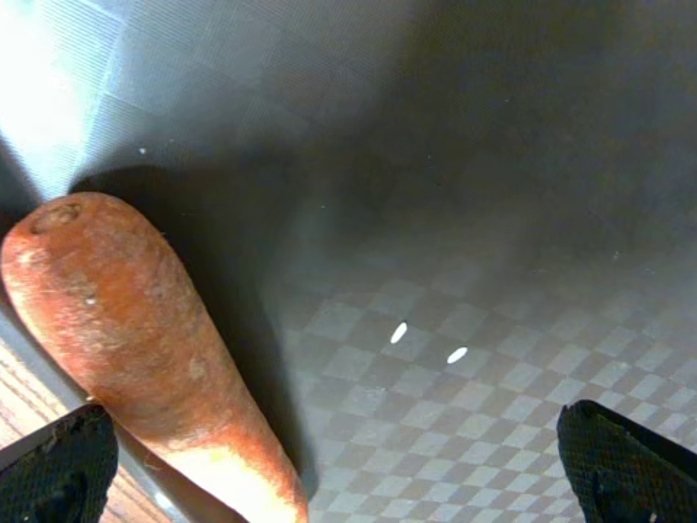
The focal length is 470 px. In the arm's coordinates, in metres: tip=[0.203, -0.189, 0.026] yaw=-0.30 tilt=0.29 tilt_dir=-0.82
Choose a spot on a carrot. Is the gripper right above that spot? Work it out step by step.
Carrot: at (105, 298)
Going straight down, the gripper lands at: (296, 317)
Offset right in the picture ≈ -0.035 m
Offset up in the picture ≈ 0.033 m
Picture right, in the arm's axes = (cos(yaw), sin(yaw)) = (cos(-0.30), sin(-0.30)) = (0.955, -0.296)
Picture up, in the arm's axes = (-sin(yaw), cos(yaw)) = (0.296, 0.955)
Move = offset right × picture right + offset up × picture up = -0.035 × (0.955, -0.296) + 0.033 × (0.296, 0.955) = (-0.024, 0.042) m
Target = tip + move = (0.203, -0.189) + (-0.024, 0.042) = (0.179, -0.147) m
Length of the move = √((-0.024)² + 0.042²) = 0.048 m
Lined up (within 0.02 m)? 0.048 ≥ 0.02, so no
